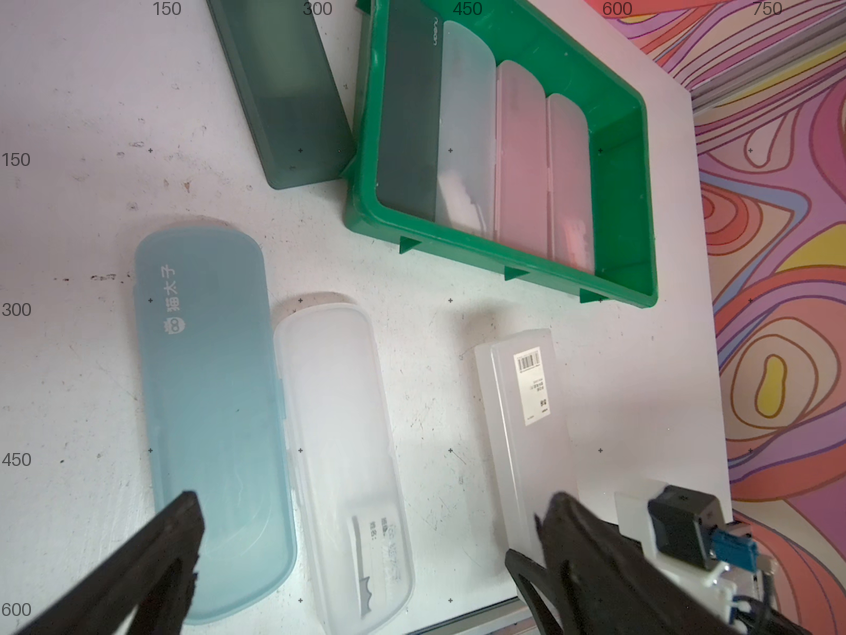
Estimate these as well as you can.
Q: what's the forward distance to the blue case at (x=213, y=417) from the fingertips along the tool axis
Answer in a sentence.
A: The forward offset of the blue case at (x=213, y=417) from the gripper's fingertips along the tool axis is 10.2 centimetres.
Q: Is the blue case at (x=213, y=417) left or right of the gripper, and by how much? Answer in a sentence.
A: Seen from the wrist camera, the blue case at (x=213, y=417) is offset from the fingertips by 9.5 centimetres to the left.
